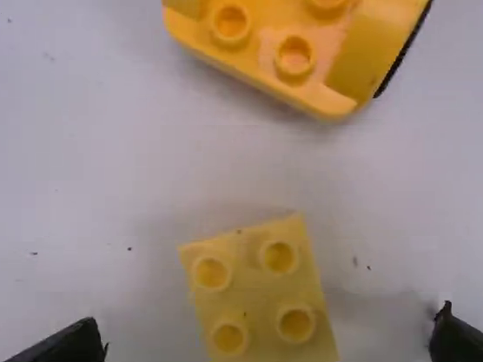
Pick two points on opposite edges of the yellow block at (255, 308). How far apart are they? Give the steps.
Actual size: about 3.1 cm
Edges: (200, 323), (322, 292)
Size in pixels = sqrt((322 - 200)^2 + (323 - 292)^2) = 126 px
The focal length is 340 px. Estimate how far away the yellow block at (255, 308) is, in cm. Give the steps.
Depth = focal length * actual size / size in pixels = 340 * 3.1 / 126 = 8.4 cm
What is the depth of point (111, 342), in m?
0.110
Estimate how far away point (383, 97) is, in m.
0.099
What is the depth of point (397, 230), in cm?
10.2
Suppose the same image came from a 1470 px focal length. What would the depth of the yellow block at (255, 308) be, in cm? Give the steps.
Depth = focal length * actual size / size in pixels = 1470 * 3.1 / 126 = 36.2 cm
